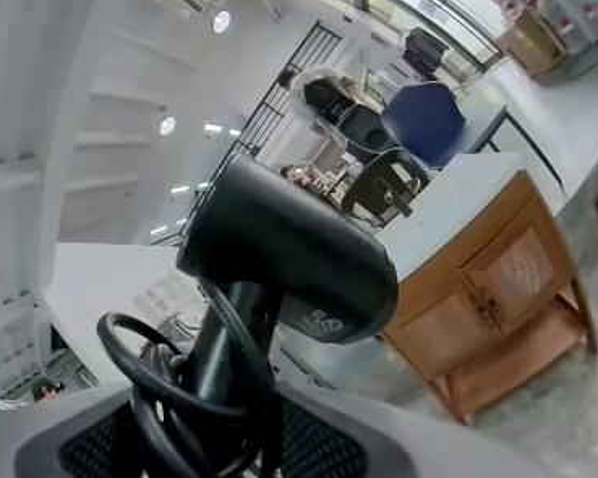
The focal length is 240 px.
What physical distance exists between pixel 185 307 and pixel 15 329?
2.75 m

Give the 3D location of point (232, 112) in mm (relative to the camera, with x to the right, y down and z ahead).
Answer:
(-1628, -3496, 6218)

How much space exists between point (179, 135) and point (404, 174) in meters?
6.19

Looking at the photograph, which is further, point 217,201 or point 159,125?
point 159,125

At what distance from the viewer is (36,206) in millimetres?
1193

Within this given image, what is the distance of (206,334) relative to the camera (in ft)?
0.32

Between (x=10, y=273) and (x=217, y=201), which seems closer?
(x=217, y=201)

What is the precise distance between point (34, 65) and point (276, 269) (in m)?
2.00

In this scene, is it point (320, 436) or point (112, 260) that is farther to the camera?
point (112, 260)

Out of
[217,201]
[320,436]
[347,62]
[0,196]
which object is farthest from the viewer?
[347,62]

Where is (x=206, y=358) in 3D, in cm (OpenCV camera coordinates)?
(-3.8, 5.3, 9.3)

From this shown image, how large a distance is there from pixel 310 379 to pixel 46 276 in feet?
8.78

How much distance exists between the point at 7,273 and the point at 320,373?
299.1 centimetres

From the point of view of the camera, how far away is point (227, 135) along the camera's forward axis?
6512mm

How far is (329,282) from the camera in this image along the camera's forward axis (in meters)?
0.13

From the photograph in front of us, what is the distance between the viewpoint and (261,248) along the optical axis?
11.6 cm

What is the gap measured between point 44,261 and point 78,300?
0.88 meters

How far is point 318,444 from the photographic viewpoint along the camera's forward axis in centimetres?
7.3

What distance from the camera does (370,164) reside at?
1.39 m

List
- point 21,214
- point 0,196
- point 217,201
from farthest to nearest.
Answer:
point 21,214 > point 0,196 > point 217,201

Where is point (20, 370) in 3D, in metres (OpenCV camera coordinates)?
(-4.384, 2.164, 1.932)

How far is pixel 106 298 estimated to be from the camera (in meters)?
2.54

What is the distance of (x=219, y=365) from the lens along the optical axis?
0.09m
